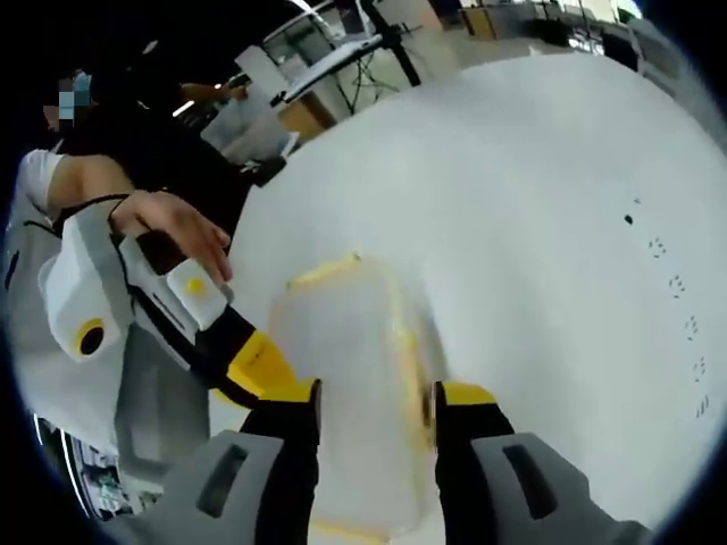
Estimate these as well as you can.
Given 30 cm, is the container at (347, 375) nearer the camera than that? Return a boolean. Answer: true
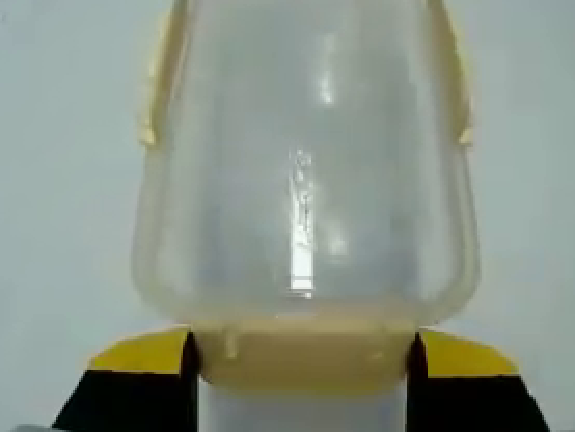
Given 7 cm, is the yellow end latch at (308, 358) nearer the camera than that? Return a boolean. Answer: false
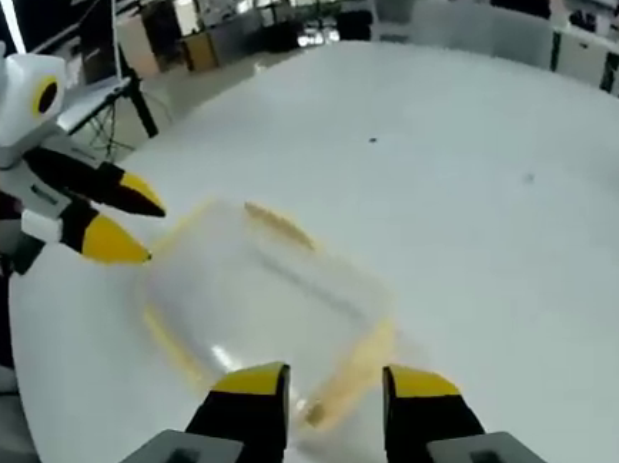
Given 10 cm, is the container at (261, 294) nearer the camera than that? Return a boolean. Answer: false
